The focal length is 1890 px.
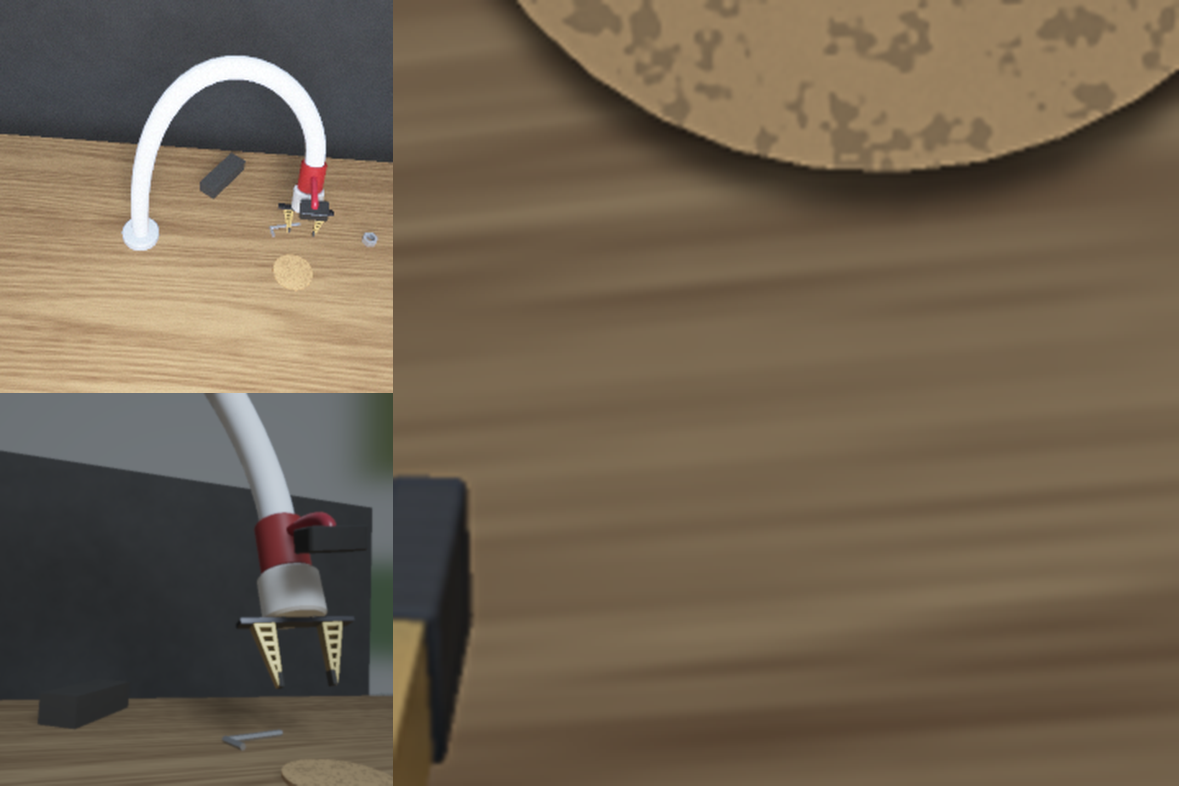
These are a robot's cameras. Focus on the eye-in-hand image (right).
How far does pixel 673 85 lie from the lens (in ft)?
0.611

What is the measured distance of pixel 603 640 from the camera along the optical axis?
202 mm

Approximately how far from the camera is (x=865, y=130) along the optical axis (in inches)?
7.35

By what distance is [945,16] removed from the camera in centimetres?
18.4

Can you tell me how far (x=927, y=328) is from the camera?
19.4cm

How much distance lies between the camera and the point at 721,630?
0.660ft

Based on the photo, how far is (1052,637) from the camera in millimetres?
200
